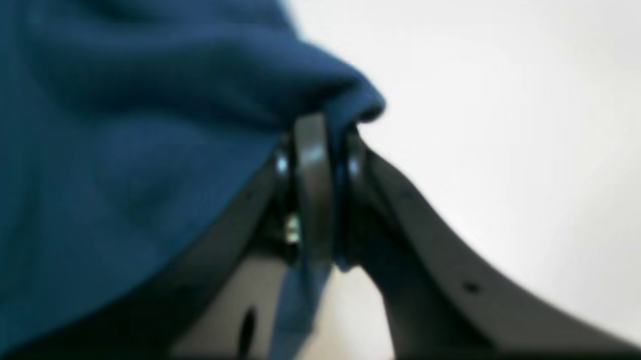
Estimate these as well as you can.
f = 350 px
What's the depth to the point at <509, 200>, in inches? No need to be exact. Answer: That's 7 inches.
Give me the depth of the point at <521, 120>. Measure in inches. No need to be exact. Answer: It's 7 inches away.
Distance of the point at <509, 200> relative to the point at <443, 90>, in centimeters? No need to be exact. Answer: My estimate is 7 centimeters.
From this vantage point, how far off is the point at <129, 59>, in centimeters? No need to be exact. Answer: Depth: 13 centimeters.
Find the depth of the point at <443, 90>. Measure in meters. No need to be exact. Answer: Depth: 0.17 meters.
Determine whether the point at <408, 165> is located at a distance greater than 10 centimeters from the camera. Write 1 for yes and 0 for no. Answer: 1
